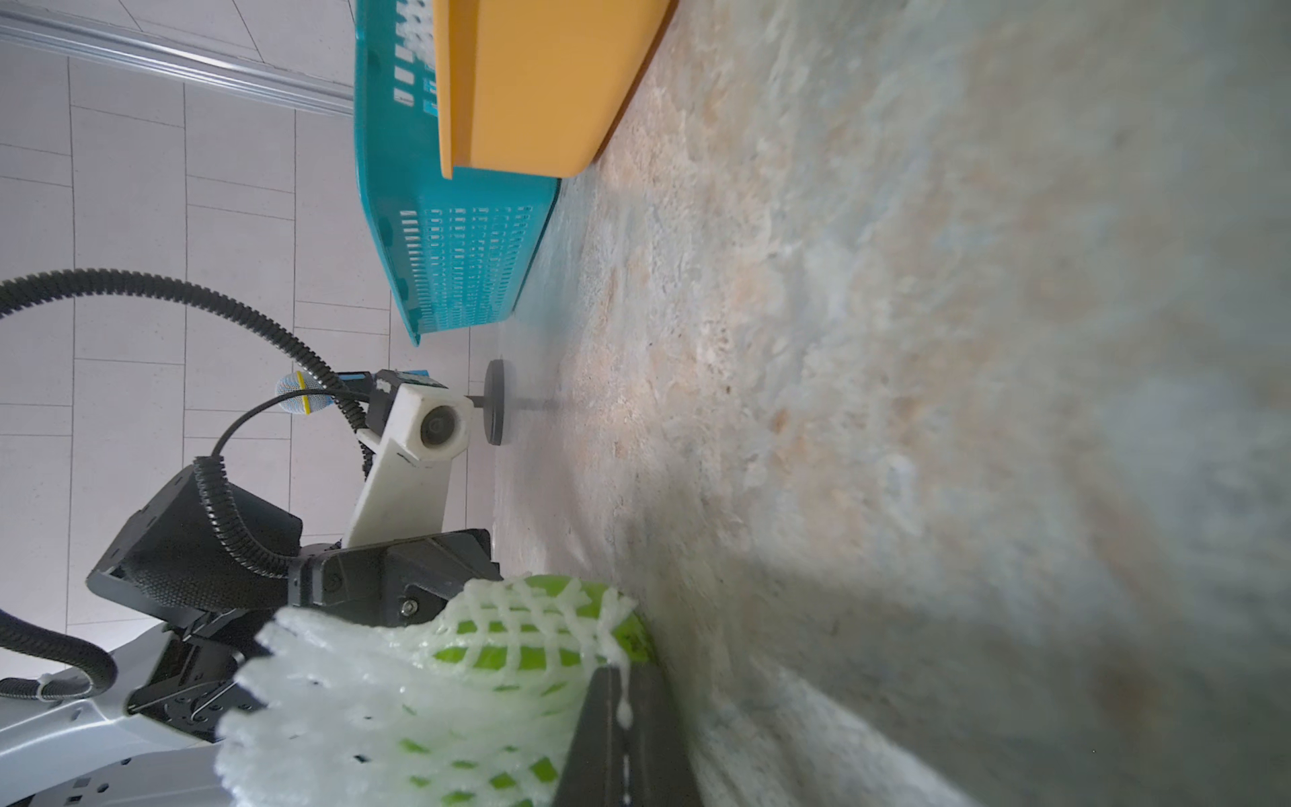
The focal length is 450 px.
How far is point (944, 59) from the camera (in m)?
0.062
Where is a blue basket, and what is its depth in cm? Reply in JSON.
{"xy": [454, 231], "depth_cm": 28.9}
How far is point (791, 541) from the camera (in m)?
0.087
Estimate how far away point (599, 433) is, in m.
0.202
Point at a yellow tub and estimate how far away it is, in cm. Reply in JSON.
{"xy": [535, 65], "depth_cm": 13.8}
